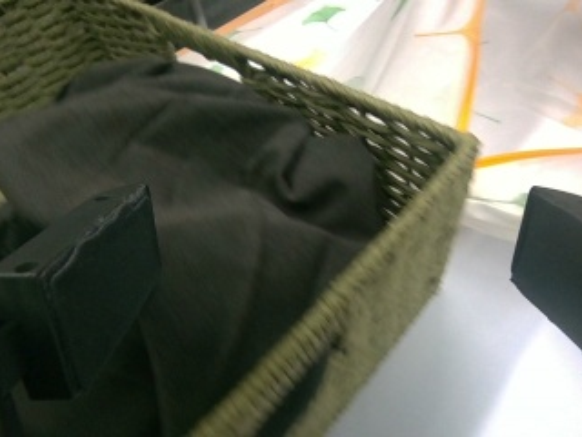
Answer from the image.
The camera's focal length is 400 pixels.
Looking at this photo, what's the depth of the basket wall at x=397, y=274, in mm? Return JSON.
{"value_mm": 164}
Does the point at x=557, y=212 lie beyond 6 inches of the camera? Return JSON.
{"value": false}
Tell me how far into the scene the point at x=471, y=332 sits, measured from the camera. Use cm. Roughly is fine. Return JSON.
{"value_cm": 22}
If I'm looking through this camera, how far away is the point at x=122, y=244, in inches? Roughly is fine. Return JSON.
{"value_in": 3}
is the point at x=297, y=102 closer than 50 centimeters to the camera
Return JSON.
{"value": true}
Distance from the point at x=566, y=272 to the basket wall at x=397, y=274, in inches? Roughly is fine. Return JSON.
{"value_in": 4}
